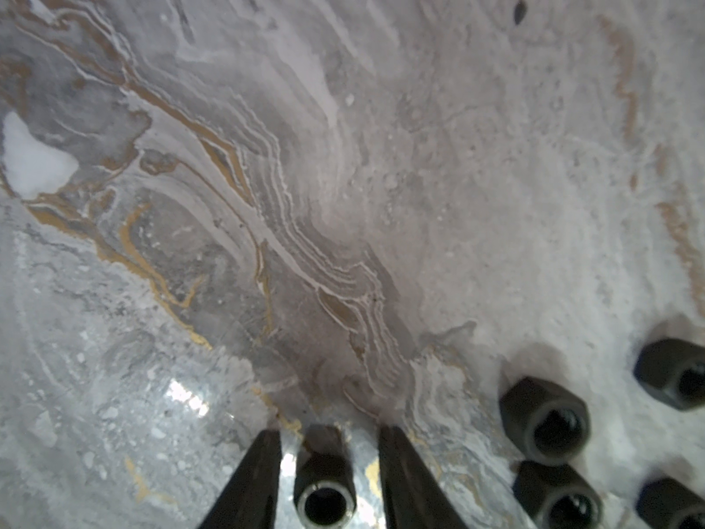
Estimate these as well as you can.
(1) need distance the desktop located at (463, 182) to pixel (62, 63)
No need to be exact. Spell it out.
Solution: four inches
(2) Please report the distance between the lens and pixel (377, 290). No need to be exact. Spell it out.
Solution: four inches
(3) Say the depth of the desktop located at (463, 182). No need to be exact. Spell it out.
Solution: four inches
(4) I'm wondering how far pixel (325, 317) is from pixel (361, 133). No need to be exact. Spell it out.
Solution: two inches
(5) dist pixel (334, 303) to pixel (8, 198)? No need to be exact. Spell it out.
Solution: four inches
